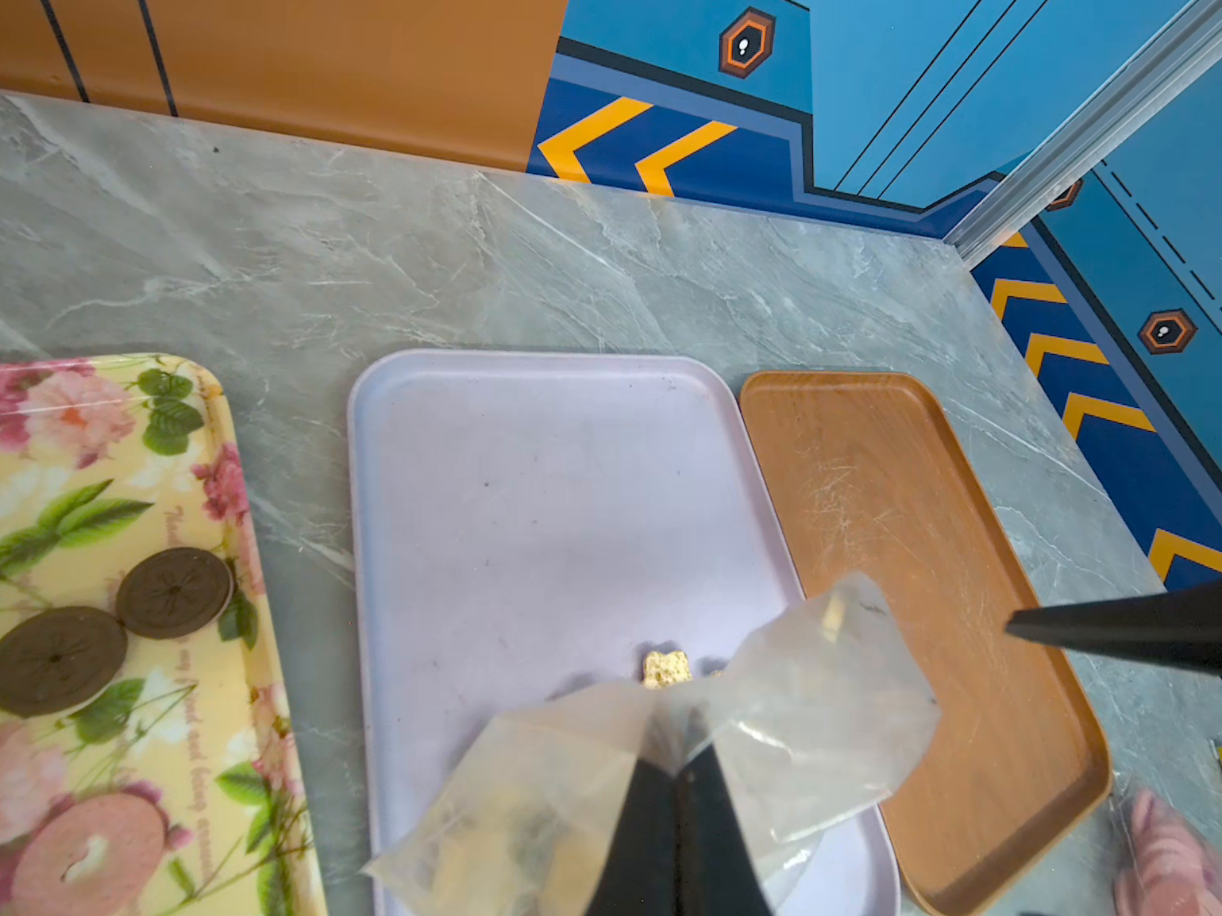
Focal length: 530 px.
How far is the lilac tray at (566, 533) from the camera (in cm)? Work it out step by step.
Physical span: about 22.5 cm
Edge pixels: (359, 603), (796, 577)
Apparent span = sqrt((796 - 359)^2 + (603 - 577)^2) = 438 px
Depth = focal length * physical span / apparent span = 530 * 22.5 / 438 = 27.2 cm
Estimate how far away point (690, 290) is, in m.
0.407
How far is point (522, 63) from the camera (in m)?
0.345
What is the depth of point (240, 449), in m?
0.226
